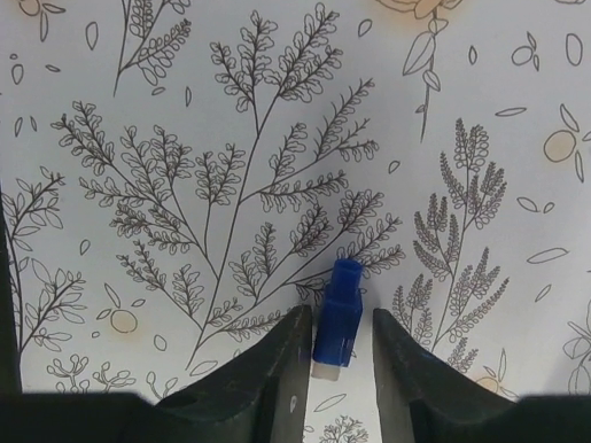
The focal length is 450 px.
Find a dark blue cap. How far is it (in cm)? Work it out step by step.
Position in the image: (342, 309)
Edge pixels: (331, 363), (351, 260)
Apparent span = sqrt((351 - 331)^2 + (363 - 260)^2) = 105 px
Real span ≈ 3.6 cm
Depth = focal length * real span / apparent span = 450 * 3.6 / 105 = 15.4 cm
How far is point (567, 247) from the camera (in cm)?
14.4
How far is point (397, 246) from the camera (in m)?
0.142
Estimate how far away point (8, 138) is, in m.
0.126
